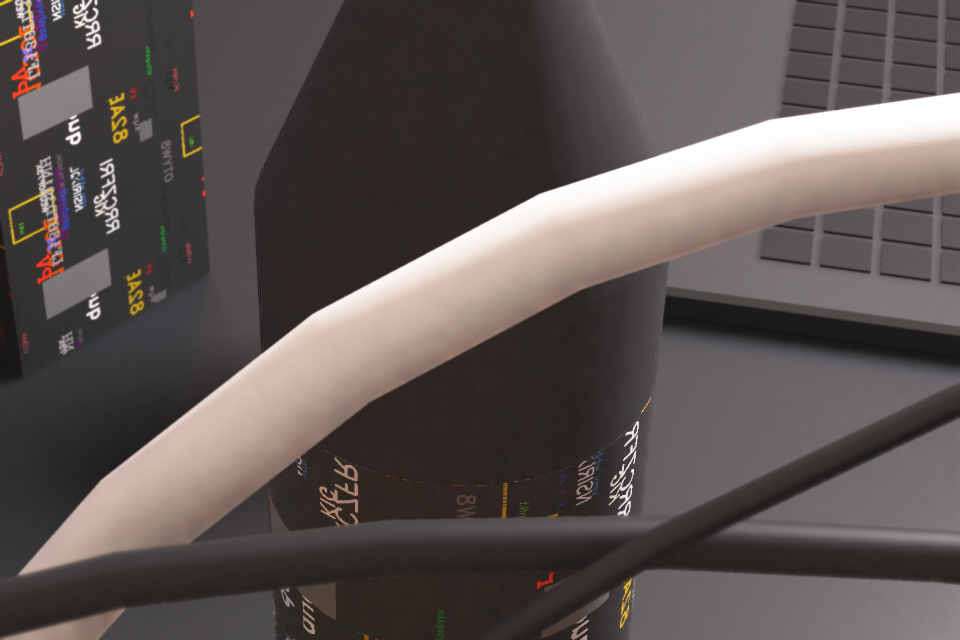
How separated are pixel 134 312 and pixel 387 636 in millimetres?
272

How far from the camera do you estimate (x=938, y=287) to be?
639 mm

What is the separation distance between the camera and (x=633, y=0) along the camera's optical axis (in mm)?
778

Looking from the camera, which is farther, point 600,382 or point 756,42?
point 756,42

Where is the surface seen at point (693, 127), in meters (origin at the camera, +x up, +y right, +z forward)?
(0.067, 0.075, 0.709)

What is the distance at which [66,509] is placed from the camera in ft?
1.859

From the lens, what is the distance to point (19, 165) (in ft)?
1.870

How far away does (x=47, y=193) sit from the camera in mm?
583

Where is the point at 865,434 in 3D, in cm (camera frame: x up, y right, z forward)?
(-1.1, 3.7, 19.2)

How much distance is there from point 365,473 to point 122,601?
171 millimetres

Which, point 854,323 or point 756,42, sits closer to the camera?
point 854,323

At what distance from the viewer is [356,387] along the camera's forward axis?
8.22 inches

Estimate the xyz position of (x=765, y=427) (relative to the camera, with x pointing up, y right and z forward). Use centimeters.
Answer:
(-3.2, 8.5, 60.3)

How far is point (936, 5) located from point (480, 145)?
49.3 cm

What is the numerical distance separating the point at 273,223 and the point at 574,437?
65mm

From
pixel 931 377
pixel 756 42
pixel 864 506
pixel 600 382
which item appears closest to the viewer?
pixel 600 382

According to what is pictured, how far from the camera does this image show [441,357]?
21.1cm

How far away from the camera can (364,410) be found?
35.4 cm

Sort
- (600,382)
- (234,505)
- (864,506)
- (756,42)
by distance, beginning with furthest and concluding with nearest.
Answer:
1. (756,42)
2. (864,506)
3. (600,382)
4. (234,505)

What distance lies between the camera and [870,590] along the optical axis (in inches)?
21.68

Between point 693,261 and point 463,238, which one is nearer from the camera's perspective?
point 463,238

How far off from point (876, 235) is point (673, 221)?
0.462 meters

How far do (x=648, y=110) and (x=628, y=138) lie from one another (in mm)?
374
